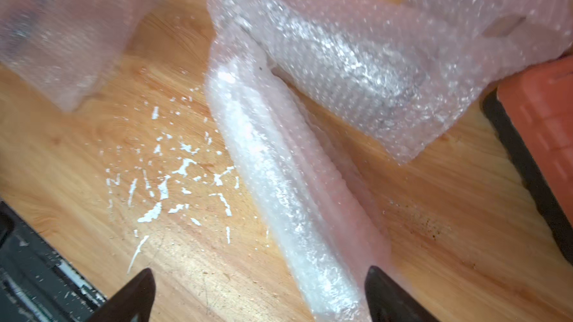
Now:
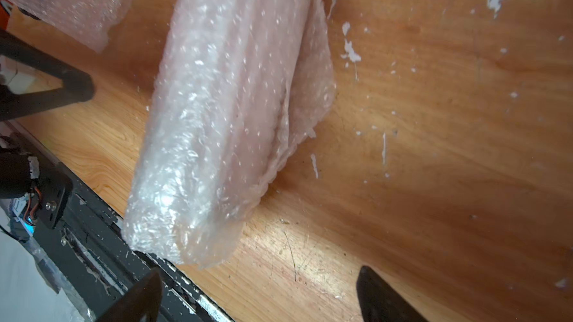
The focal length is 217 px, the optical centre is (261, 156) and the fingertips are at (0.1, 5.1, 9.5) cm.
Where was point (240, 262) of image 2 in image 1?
[169, 302]
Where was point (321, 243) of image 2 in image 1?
[226, 288]
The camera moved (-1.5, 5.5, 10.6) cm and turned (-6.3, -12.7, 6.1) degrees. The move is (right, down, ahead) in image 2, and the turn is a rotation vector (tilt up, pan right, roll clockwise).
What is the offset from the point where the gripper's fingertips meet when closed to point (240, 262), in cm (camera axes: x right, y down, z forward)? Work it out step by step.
In image 1: (169, 302)
Lens distortion: small
Without the rotation = (169, 302) rotated by (6.3, 12.7, -6.1) degrees = (238, 268)
Parallax in y = 268 − 262 = 6 px, too small to triangulate
Estimated depth ≈ 19.5 cm
Right of the camera ≈ -1.8 cm
Down from the camera ≈ 9.0 cm
Offset = (right, down, depth) − fingertips = (-1.8, 9.0, 19.5) − (0.1, 5.1, 9.5) = (-1.9, 3.9, 10.0) cm
Between the fingers? no
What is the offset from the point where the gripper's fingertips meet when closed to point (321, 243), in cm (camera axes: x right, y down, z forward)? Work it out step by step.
In image 1: (226, 288)
Lens distortion: small
Without the rotation = (226, 288) rotated by (6.3, 12.7, -6.1) degrees = (287, 257)
Parallax in x = 287 − 321 = -34 px
Pixels from centre = 287 − 261 = 26 px
Depth = (focal length × move right − pixels from centre × move ahead) ÷ parallax = (217 × (-1.5) − 26 × 10.6) ÷ (-34) = (-325.5 − 275.6) ÷ (-34) = -601.1 ÷ (-34) = 17.7 cm
Right of the camera ≈ 4.9 cm
Down from the camera ≈ 6.6 cm
Offset = (right, down, depth) − fingertips = (4.9, 6.6, 17.7) − (0.1, 5.1, 9.5) = (4.8, 1.5, 8.2) cm
Between the fingers? no
